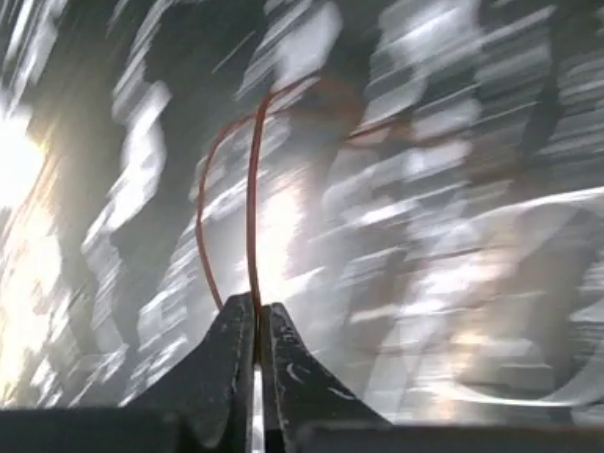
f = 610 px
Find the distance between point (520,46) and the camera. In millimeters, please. 286
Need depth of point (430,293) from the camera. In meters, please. 0.302
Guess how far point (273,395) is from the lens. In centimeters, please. 8.7
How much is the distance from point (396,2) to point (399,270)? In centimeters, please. 12.2
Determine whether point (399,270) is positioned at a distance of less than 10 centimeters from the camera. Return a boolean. False
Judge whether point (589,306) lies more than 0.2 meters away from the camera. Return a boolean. True
